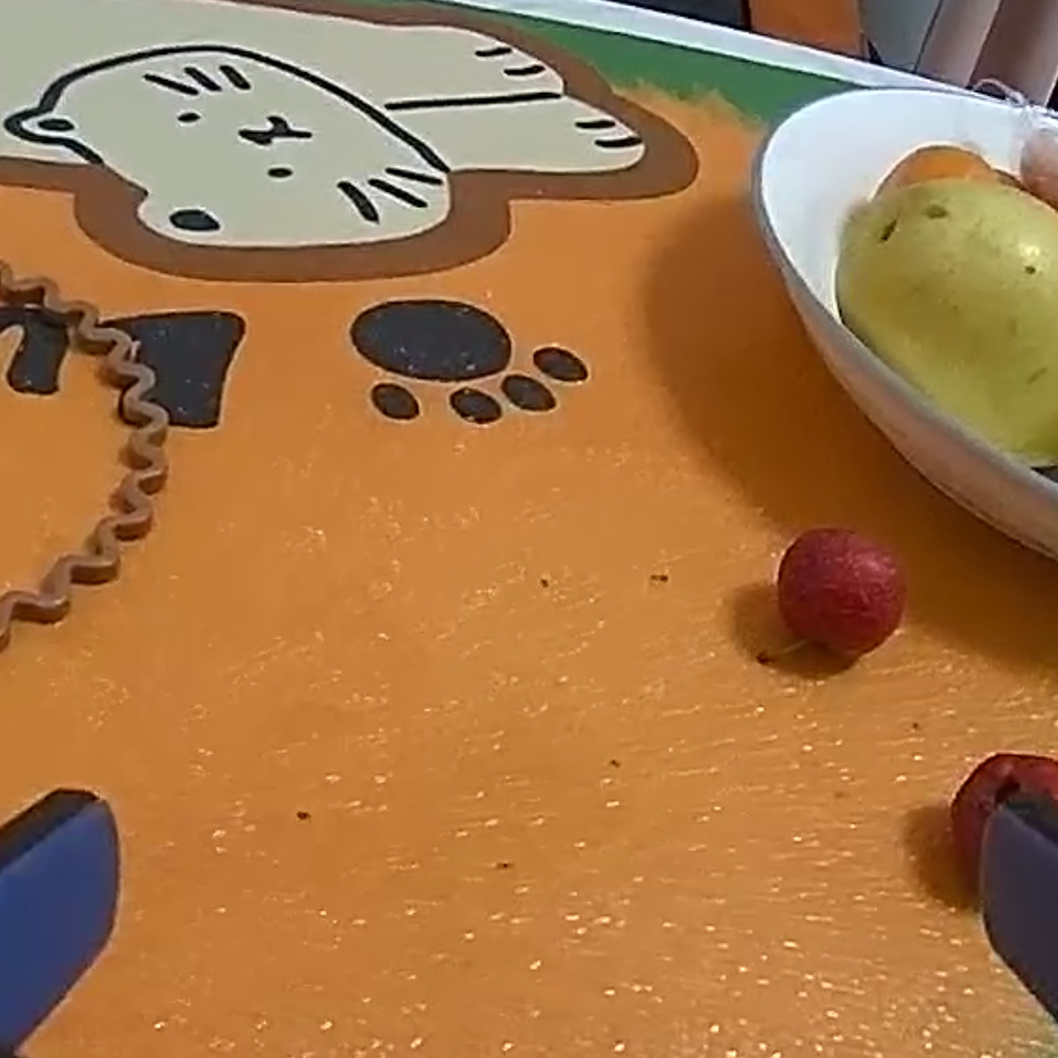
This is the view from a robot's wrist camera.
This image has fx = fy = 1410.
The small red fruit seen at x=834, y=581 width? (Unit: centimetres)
2.6
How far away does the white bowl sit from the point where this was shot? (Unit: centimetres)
36.7
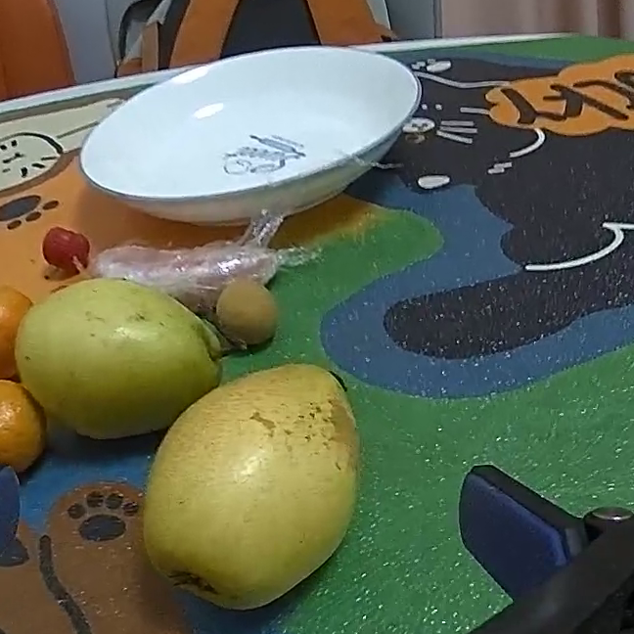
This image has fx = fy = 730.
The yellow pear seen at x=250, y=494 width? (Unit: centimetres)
6.0
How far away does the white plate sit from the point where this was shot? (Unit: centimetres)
48.0
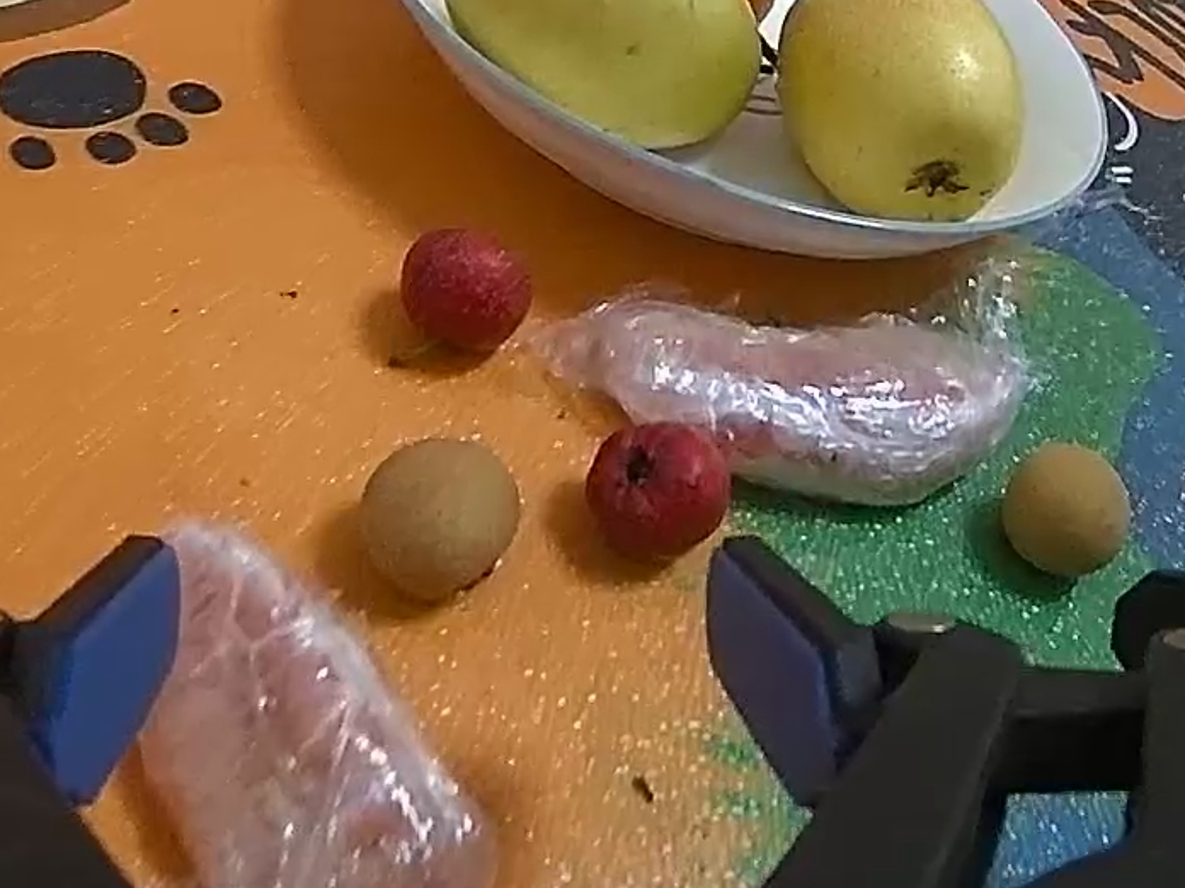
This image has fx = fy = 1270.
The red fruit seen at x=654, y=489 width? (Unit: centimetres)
2.5
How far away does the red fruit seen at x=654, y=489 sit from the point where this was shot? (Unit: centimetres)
21.5
